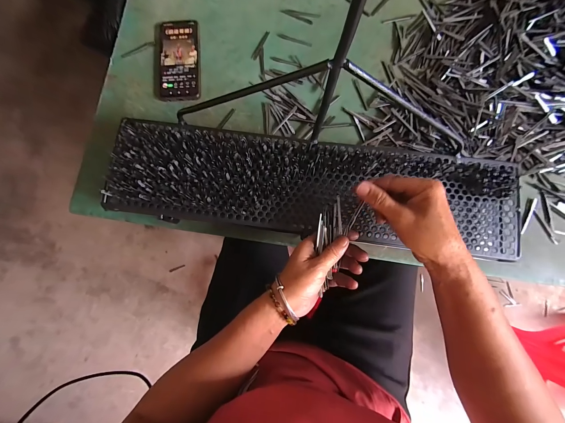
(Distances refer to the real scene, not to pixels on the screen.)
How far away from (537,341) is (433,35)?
1.065 metres

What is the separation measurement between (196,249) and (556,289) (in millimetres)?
1491

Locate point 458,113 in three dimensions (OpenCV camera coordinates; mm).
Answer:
(306, -172, 421)

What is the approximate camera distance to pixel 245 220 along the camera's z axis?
13.78 inches

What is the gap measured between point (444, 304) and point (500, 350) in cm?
5.7

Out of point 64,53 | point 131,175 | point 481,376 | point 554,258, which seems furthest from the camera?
point 64,53

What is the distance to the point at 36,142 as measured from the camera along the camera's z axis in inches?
43.04

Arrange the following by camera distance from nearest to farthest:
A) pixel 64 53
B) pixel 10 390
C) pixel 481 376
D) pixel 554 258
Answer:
pixel 481 376
pixel 554 258
pixel 10 390
pixel 64 53

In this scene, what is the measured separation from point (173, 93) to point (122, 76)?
106 mm

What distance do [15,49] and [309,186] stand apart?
5.313 feet

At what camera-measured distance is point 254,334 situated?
282 millimetres

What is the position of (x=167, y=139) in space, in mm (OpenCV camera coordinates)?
(-169, -106, 353)

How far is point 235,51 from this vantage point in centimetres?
46.8

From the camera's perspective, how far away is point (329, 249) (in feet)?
0.979

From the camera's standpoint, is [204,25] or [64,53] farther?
[64,53]

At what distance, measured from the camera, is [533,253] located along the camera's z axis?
405 millimetres

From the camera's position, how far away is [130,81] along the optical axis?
45.5 centimetres

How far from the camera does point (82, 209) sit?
16.41 inches

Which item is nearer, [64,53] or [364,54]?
[364,54]

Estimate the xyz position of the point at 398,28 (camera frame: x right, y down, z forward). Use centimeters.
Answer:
(22.6, -35.6, 47.0)

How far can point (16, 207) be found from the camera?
1.010 m

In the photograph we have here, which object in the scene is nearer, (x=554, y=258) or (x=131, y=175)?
(x=131, y=175)

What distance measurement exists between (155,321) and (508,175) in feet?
3.840
